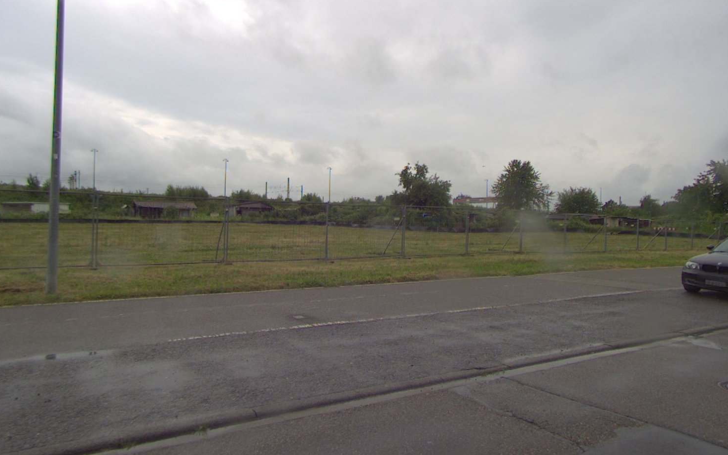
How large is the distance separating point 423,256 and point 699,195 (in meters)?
74.0

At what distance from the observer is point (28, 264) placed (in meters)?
10.5

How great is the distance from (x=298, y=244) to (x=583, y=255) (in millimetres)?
10539

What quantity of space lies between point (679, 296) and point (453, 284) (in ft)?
14.3

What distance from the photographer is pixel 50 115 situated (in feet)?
25.8

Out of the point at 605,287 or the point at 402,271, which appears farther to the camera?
the point at 402,271

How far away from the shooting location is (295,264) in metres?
12.1

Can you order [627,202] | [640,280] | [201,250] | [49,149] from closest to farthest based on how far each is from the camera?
[49,149], [640,280], [201,250], [627,202]

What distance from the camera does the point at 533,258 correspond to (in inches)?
636

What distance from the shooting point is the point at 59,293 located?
24.9 feet

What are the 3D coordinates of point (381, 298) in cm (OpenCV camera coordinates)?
(29, 120, 858)

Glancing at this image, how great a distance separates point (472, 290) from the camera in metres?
9.84

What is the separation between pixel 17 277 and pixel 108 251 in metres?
5.88

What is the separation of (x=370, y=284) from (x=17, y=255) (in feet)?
33.3

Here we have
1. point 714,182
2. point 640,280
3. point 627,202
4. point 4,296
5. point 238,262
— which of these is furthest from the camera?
point 627,202

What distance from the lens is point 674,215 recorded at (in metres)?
68.5

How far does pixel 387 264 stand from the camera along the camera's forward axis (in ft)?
41.9

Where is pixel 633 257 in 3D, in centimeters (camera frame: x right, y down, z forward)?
(963, 103, 1839)

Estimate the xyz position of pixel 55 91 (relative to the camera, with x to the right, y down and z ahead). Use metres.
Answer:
(-5.37, -2.28, 8.00)

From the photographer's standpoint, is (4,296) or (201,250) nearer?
(4,296)

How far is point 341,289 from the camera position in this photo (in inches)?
362

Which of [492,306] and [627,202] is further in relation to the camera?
[627,202]

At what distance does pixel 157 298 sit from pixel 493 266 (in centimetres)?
933
